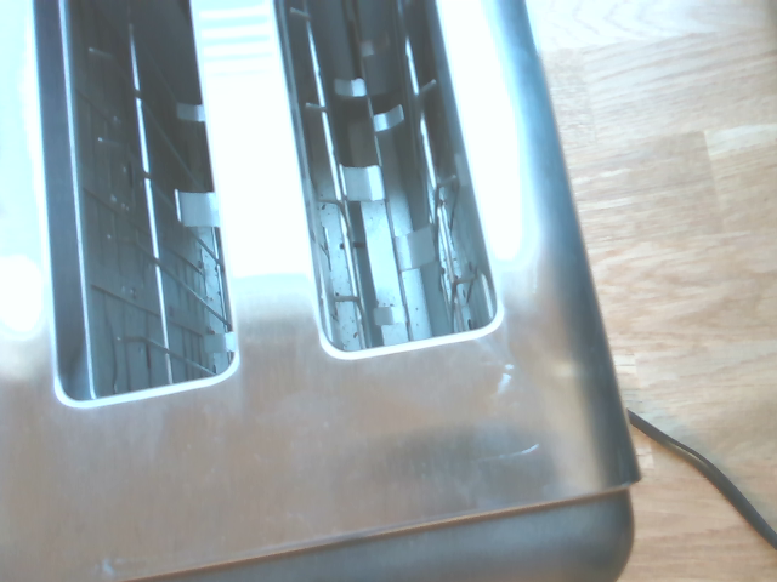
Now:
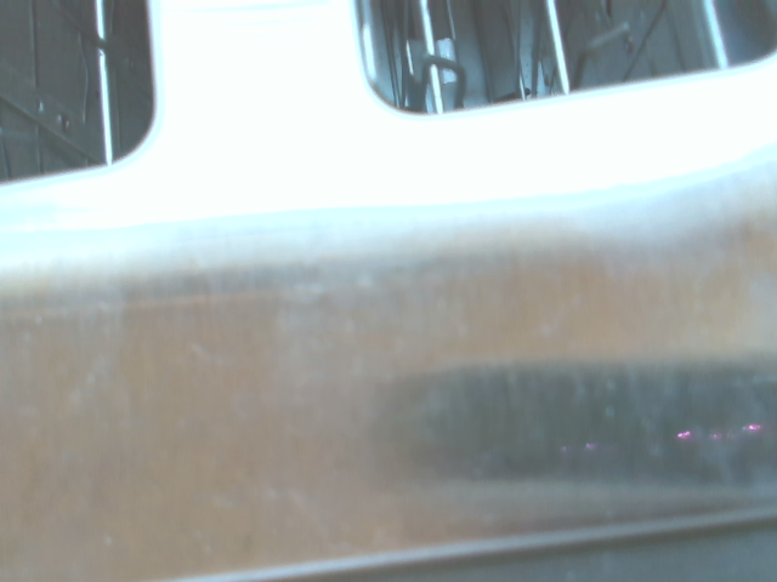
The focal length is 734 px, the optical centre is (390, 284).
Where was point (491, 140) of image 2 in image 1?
[380, 361]
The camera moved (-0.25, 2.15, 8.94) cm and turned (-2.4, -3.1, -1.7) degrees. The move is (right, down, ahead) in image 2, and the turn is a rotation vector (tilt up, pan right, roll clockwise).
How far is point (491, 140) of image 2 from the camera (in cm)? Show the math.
Same point in image 1: (380, 361)
Lens distortion: small
With the camera's turn undone = (380, 361) rotated by (2.4, 3.1, 1.7) degrees = (418, 330)
Parallax in y = 330 - 140 = 190 px
Pixels from centre = 330 - 284 = 46 px
Depth = (focal length · move down - pixels from centre · move ahead) / parallax = (734 · 2.15 - 46 · 8.94) / 190 = (1578.1 - 411.24) / 190 = 1166.86 / 190 = 6.1 cm
